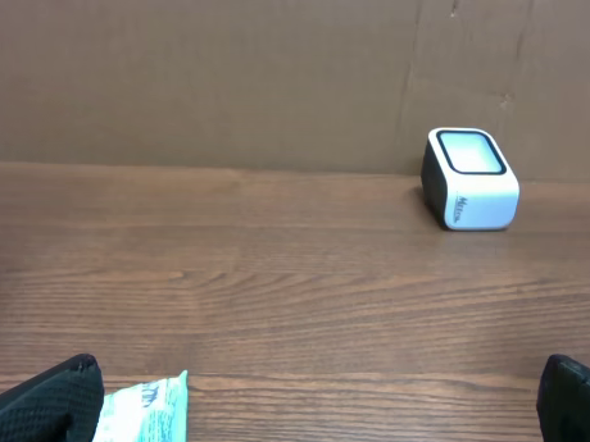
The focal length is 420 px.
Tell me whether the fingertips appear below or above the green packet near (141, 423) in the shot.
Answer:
In the shot, the fingertips are above the green packet near (141, 423).
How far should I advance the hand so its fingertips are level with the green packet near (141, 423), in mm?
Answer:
About 88 millimetres along the axis.
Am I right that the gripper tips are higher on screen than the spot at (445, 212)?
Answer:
No.
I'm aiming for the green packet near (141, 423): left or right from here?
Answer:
left
